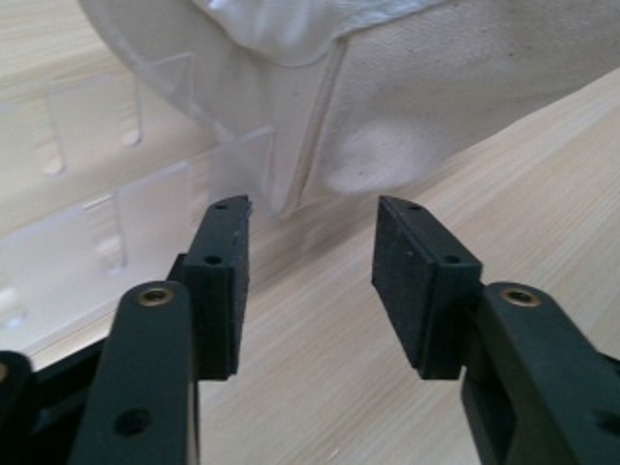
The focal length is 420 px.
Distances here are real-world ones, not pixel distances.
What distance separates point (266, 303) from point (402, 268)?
0.359 ft

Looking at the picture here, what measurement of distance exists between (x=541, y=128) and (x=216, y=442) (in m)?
0.30

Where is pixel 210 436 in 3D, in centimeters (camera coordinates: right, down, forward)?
(-3.8, 7.8, 15.7)

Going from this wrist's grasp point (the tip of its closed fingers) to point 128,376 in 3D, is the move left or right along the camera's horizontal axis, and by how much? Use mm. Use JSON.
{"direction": "left", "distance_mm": 28}

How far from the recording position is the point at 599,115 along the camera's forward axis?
13.35 inches

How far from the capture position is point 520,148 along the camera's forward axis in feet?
0.98

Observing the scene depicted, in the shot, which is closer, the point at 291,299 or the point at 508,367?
the point at 508,367

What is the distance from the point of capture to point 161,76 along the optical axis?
7.38 inches

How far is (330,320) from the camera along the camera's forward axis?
7.69 inches

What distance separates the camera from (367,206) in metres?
0.24

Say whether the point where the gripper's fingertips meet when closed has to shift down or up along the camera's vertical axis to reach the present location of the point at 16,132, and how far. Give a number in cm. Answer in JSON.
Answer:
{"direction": "up", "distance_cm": 4.2}

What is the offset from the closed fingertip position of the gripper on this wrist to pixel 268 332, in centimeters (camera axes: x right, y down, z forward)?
(-2.2, 4.2, 7.5)

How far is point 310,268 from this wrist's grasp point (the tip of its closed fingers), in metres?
0.10

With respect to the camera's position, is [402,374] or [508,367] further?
[402,374]

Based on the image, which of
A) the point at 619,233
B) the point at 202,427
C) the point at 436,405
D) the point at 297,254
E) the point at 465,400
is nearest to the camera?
the point at 465,400

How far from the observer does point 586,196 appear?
0.906 ft

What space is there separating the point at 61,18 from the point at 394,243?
34.7 cm

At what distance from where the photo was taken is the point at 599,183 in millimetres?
287

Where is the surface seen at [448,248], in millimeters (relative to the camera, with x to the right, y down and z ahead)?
(28, 3, 88)

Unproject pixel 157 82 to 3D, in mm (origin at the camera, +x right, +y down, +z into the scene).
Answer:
(-69, -68, 187)

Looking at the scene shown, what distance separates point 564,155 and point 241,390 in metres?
0.27

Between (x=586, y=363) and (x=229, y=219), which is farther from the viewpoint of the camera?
(x=229, y=219)

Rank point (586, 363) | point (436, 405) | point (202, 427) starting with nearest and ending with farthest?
point (586, 363) < point (202, 427) < point (436, 405)

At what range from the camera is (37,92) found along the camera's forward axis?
0.855 ft

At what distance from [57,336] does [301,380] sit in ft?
0.34

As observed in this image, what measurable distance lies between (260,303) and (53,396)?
0.13m

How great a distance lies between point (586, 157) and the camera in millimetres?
302
